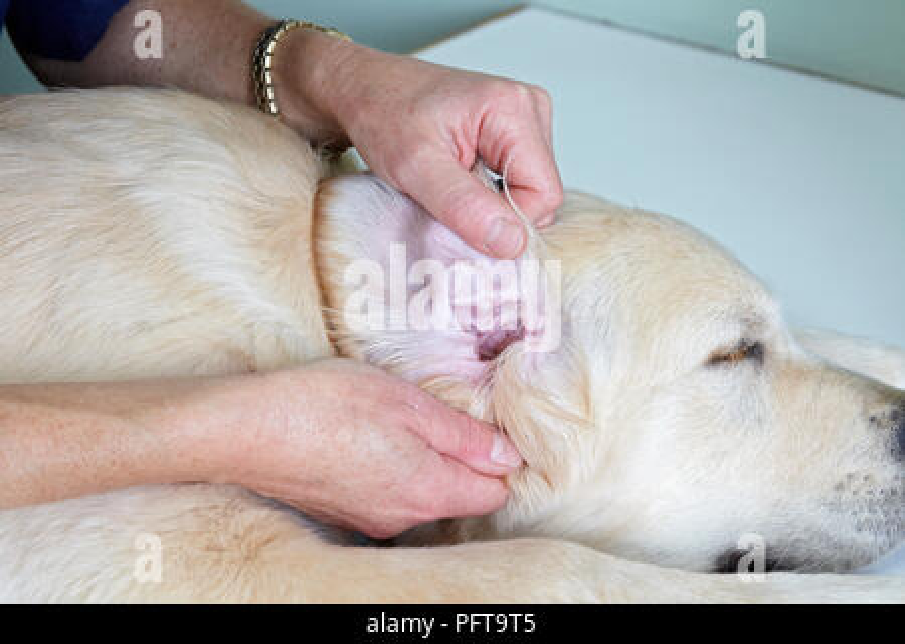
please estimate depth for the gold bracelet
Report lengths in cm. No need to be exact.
92
